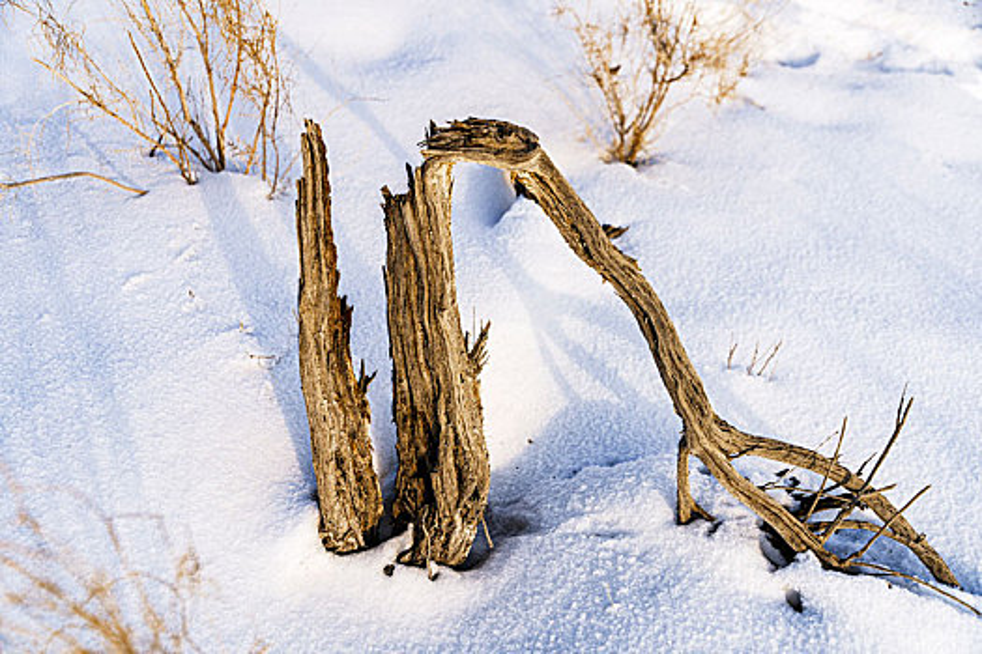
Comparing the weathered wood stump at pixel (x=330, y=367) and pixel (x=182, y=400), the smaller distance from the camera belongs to the weathered wood stump at pixel (x=330, y=367).
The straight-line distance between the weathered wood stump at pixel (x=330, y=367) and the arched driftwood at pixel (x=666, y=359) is 0.38 meters.
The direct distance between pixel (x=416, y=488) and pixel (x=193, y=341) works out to 0.41 meters.
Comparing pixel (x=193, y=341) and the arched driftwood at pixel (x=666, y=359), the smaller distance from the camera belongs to the arched driftwood at pixel (x=666, y=359).
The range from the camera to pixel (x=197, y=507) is 0.93 meters.
